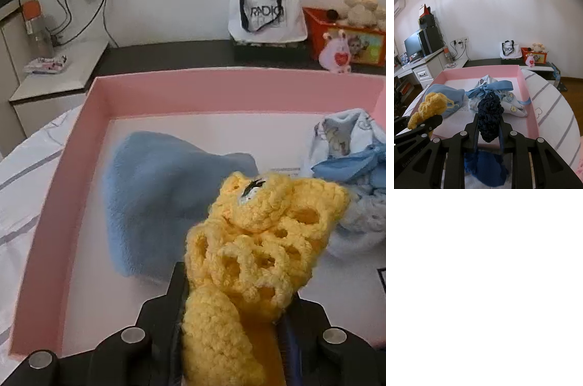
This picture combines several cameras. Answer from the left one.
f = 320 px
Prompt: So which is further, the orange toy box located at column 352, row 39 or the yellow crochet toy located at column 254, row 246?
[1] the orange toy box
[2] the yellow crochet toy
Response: [1] the orange toy box

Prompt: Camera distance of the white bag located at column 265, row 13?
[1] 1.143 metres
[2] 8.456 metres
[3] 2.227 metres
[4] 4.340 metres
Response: [1] 1.143 metres

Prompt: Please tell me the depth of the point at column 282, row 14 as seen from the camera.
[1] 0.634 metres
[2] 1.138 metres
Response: [2] 1.138 metres

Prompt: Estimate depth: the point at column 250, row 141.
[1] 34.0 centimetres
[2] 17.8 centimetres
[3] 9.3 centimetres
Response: [1] 34.0 centimetres

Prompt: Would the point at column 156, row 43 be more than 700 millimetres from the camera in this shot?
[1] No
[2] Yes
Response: [2] Yes

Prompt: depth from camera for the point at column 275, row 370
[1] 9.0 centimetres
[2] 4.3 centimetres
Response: [1] 9.0 centimetres

